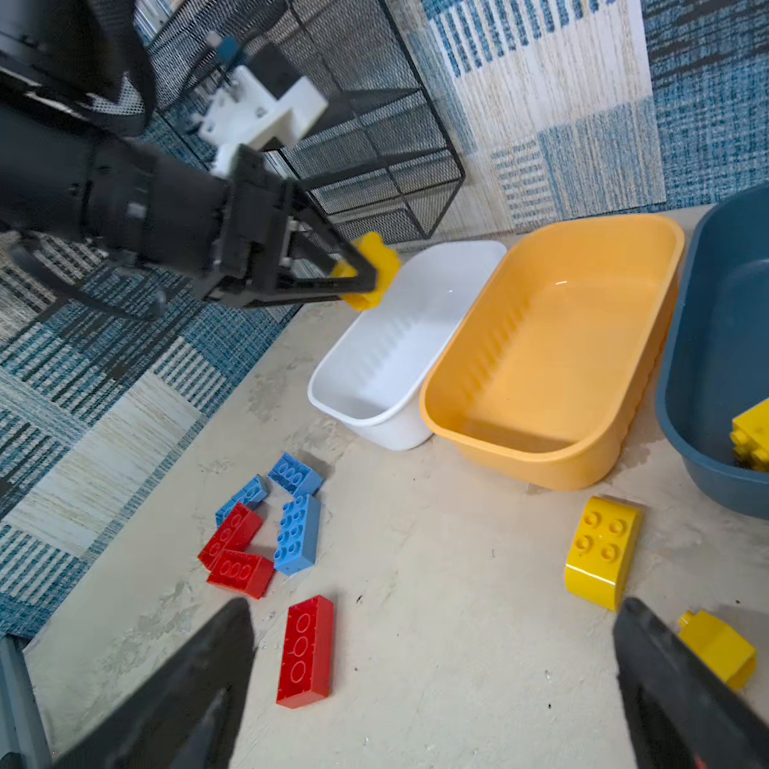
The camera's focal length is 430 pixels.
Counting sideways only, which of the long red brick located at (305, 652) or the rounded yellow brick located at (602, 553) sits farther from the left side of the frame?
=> the rounded yellow brick
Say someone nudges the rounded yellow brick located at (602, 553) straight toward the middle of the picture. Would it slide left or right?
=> left
